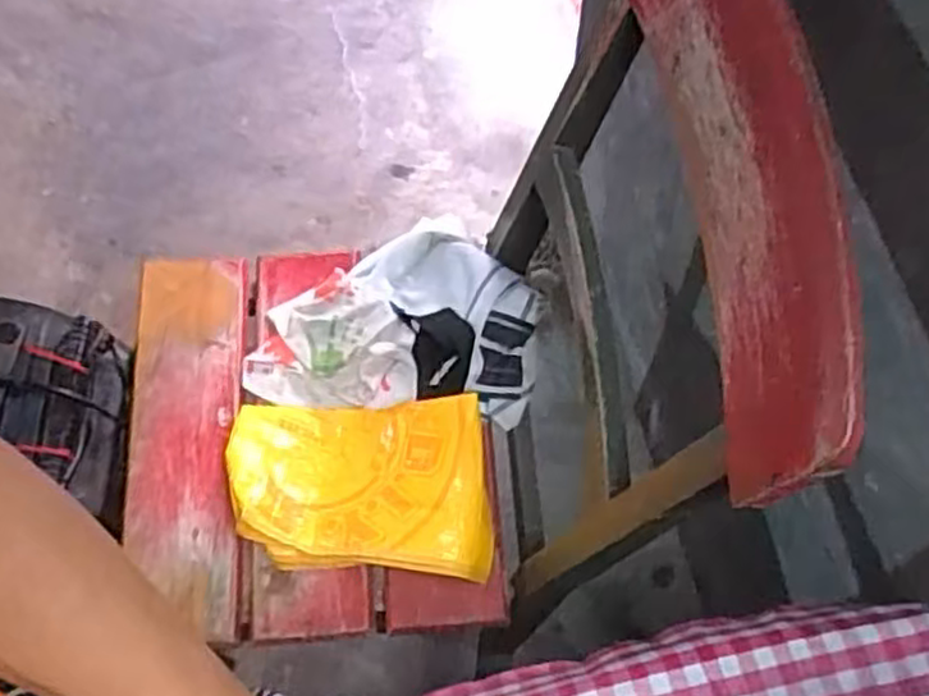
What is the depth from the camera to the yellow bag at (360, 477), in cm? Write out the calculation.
Opposite edges: (229, 491), (489, 492)
True span across the view ~ 24.4 cm
Apparent span = sqrt((489 - 229)**2 + (492 - 491)**2) = 260 px
Focal length ~ 890 px
Depth = focal length * true span / apparent span = 890 * 24.4 / 260 = 83.5 cm
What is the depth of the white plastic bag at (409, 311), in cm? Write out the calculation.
Opposite edges: (244, 359), (534, 357)
True span across the view ~ 29.7 cm
Apparent span = sqrt((534 - 244)**2 + (359 - 357)**2) = 290 px
Depth = focal length * true span / apparent span = 890 * 29.7 / 290 = 91.1 cm
